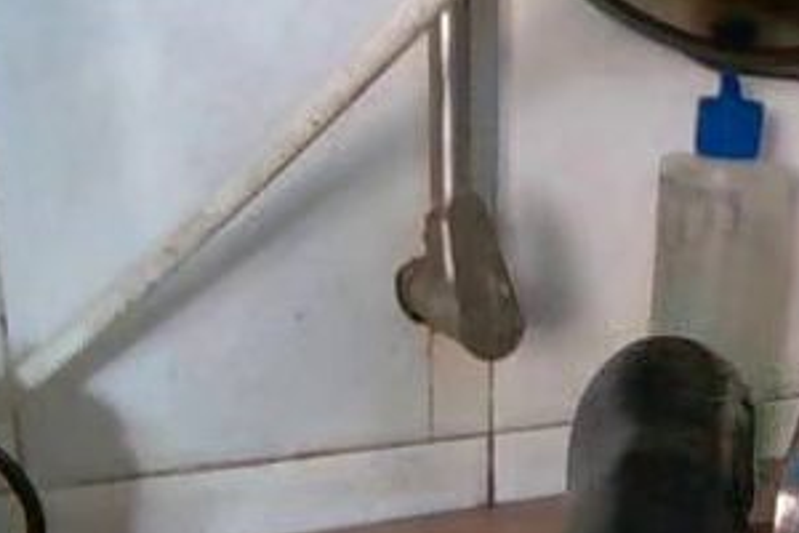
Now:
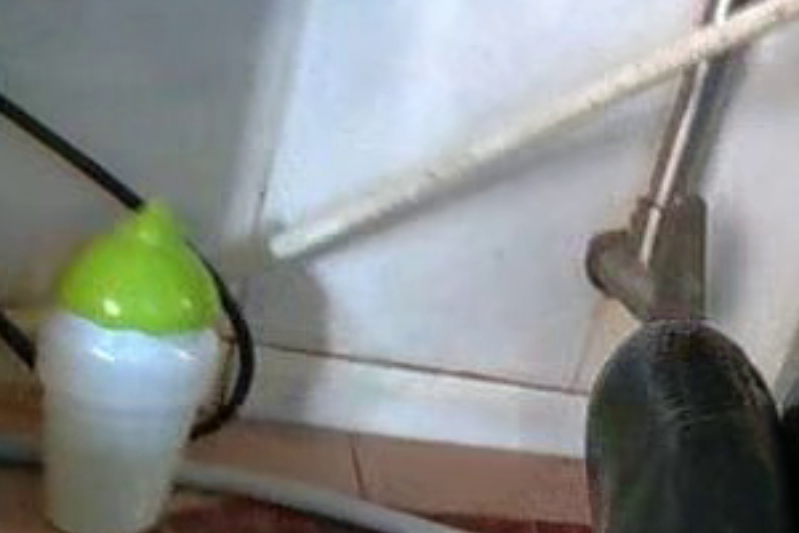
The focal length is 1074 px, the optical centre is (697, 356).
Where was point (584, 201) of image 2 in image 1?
[375, 234]
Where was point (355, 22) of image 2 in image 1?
[43, 110]
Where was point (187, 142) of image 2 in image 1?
out of view
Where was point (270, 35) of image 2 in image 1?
out of view
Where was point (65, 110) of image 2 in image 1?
out of view
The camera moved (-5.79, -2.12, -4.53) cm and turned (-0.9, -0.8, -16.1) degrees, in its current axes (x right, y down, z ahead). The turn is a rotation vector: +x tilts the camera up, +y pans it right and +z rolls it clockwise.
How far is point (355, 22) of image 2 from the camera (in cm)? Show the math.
Same point in image 1: (43, 110)
Lens distortion: small
With the camera's turn undone = (43, 110) rotated by (0.9, 0.8, 16.1) degrees = (156, -75)
Shift in x = 156 - 355 = -199 px
Pixels from centre = 156 - 697 = -541 px
Depth = (focal length * move right - pixels from centre * move ahead) / shift = (1074 * (-5.79) - (-541) * (-4.53)) / (-199) = (-6218.46 - 2450.73) / (-199) = -8669.19 / (-199) = 43.6 cm
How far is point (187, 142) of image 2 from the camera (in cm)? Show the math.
Same point in image 1: out of view, so can't triangulate
Estimated depth ≈ 41.9 cm
